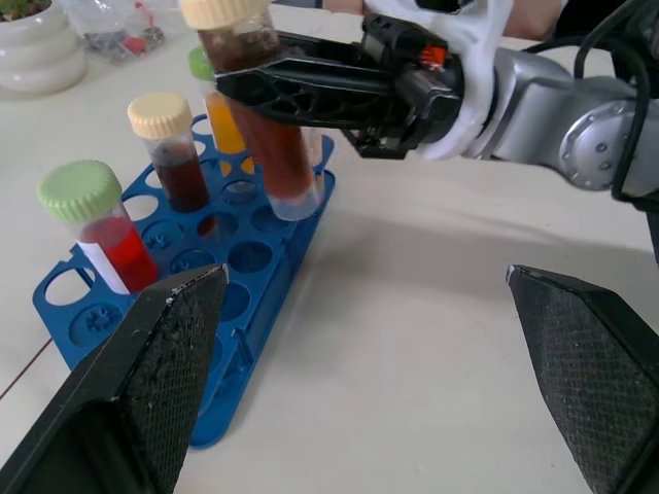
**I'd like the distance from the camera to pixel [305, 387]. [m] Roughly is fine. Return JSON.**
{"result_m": 0.25}

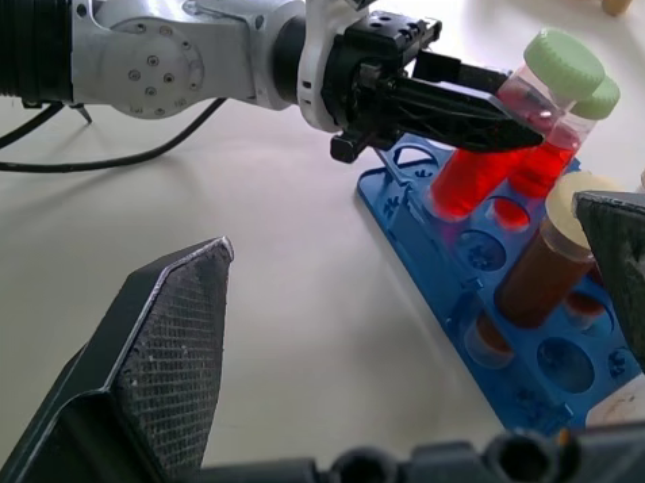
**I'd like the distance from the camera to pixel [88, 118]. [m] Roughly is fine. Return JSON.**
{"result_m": 0.34}

